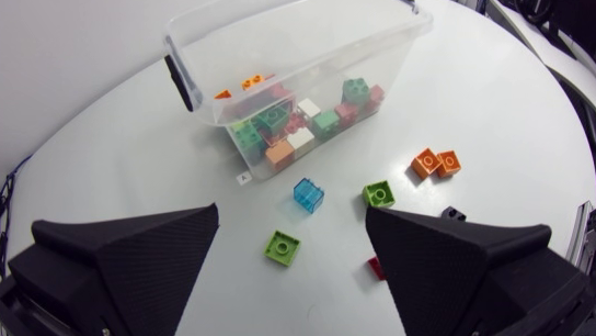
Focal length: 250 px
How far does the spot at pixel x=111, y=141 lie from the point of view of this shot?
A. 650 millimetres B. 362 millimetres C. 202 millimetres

B. 362 millimetres

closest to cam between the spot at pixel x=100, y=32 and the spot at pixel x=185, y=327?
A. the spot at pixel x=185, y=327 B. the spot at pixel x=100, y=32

A. the spot at pixel x=185, y=327

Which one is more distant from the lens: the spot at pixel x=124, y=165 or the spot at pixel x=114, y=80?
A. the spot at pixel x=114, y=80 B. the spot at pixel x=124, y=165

A. the spot at pixel x=114, y=80

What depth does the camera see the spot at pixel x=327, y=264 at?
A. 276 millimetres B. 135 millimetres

A. 276 millimetres

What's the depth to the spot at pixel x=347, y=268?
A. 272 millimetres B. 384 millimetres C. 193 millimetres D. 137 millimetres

A. 272 millimetres

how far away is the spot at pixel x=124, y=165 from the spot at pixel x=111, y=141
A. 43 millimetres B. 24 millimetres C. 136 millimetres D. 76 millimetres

D. 76 millimetres

